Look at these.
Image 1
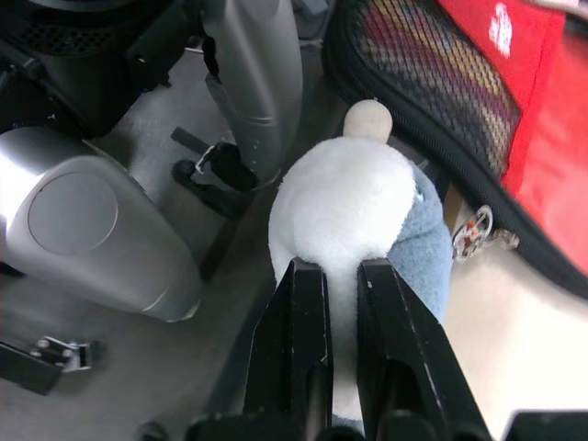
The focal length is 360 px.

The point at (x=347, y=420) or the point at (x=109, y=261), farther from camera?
point at (x=109, y=261)
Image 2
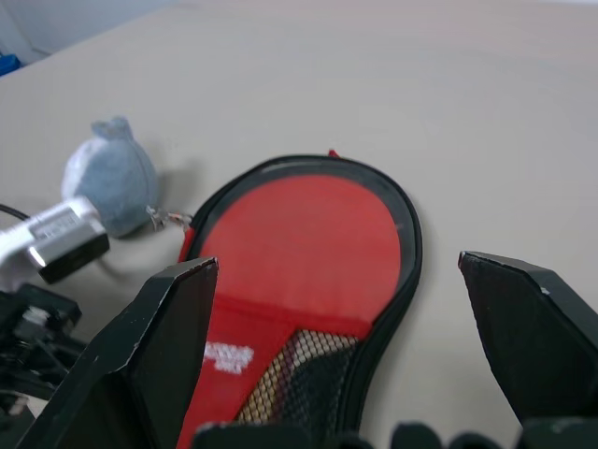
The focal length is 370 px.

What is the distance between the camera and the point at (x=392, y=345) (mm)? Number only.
221
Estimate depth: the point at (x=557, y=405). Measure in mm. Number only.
66
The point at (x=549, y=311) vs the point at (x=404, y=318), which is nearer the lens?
point at (x=549, y=311)
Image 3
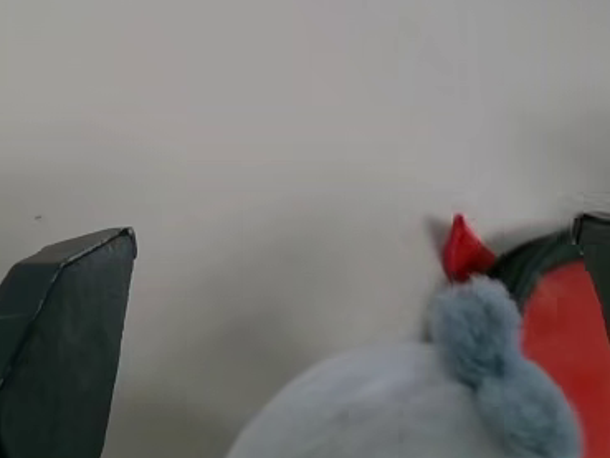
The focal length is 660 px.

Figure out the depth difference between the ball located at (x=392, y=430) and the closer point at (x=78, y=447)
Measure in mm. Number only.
37
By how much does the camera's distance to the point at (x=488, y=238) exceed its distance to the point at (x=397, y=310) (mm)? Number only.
35
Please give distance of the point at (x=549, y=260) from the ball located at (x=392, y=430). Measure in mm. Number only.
124
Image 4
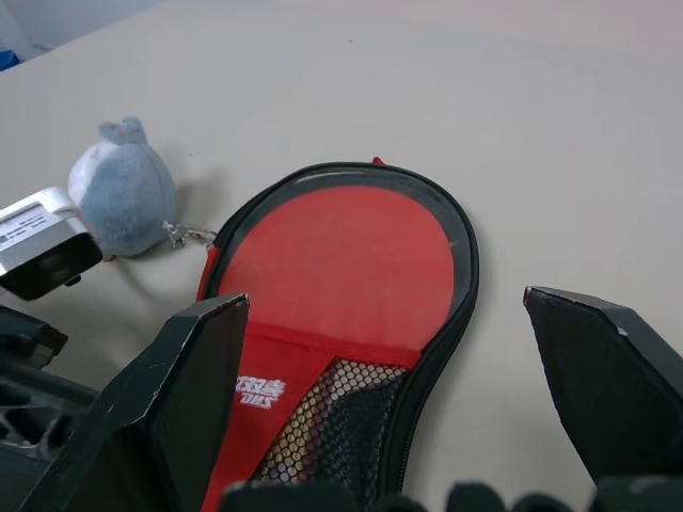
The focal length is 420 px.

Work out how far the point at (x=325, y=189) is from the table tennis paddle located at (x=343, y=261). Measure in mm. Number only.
69
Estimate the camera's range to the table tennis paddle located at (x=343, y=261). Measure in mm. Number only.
273
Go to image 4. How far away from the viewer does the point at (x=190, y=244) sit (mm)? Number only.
309
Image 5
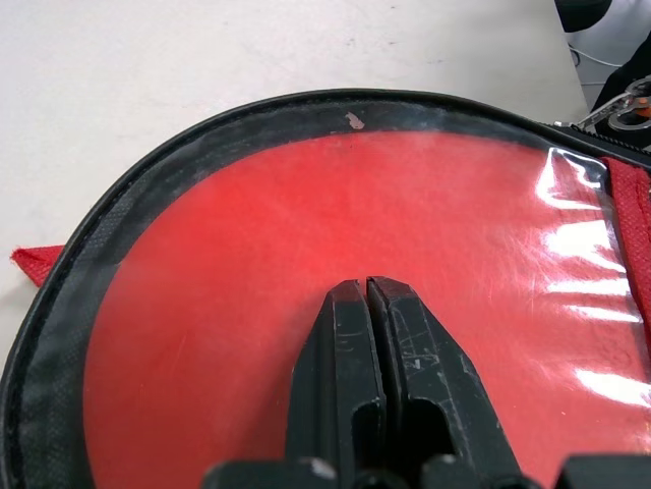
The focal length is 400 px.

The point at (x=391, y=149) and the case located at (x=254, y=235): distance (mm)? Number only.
55
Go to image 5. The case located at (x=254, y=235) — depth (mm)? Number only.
116
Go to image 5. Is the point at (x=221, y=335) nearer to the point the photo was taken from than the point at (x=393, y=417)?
no
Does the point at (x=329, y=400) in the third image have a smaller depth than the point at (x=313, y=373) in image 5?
no
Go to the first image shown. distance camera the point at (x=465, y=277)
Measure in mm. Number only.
179
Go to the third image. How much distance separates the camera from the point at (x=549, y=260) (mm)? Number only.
218
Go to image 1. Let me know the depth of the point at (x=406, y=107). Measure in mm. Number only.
176
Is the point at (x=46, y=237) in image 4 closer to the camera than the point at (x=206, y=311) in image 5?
no
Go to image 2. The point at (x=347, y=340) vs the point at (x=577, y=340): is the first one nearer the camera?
no
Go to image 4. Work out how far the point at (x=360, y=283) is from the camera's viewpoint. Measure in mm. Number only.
259
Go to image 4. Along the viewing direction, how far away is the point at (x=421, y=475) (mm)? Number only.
191
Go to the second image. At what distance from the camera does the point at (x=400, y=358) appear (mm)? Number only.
214
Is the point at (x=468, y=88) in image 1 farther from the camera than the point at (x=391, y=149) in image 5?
yes
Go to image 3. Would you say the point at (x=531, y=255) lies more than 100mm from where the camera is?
yes
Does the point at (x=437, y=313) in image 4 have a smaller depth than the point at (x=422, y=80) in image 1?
no
